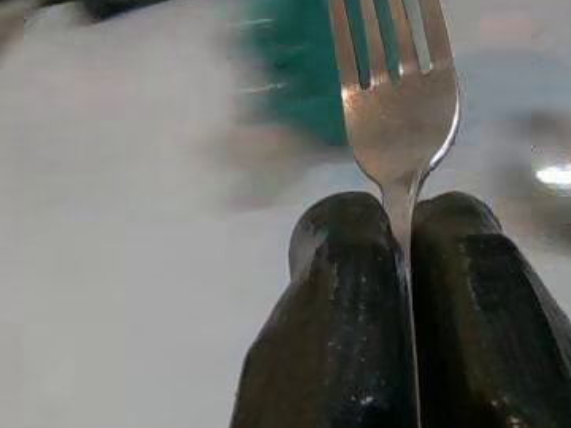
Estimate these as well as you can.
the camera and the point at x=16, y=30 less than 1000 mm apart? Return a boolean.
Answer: true
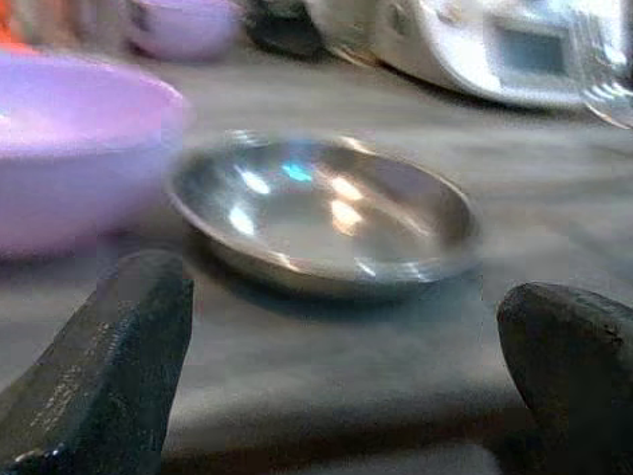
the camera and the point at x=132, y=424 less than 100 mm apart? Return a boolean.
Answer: true
